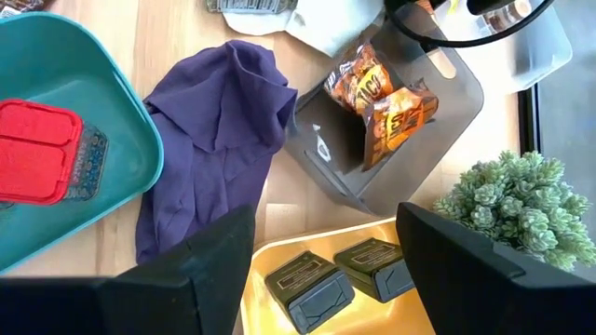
[request] If the cap at (40, 127) is the target, which direction of camera turn would worsen the aim, right or left?
A. right
B. left
[reply] A
[request] Suppose you stand behind the camera facing the same way. Which shoulder, right or left, is the teal tray at (60, 73) farther from?
A. right
B. left
[reply] A
